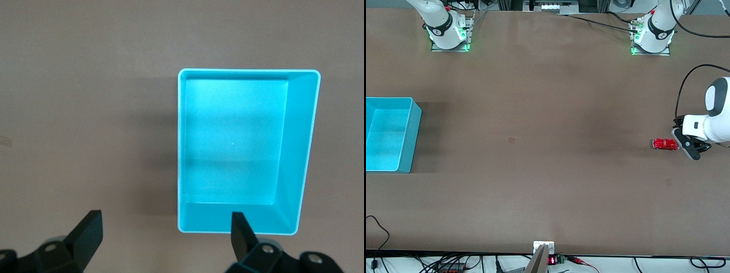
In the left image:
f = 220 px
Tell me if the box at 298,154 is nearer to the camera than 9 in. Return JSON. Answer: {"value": false}
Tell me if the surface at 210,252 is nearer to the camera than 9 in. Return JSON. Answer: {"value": false}
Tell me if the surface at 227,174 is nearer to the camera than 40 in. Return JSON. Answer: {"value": true}
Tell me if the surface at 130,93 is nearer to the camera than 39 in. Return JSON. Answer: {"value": true}
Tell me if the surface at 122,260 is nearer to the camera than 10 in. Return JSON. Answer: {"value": false}
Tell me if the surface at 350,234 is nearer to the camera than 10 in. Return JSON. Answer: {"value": false}
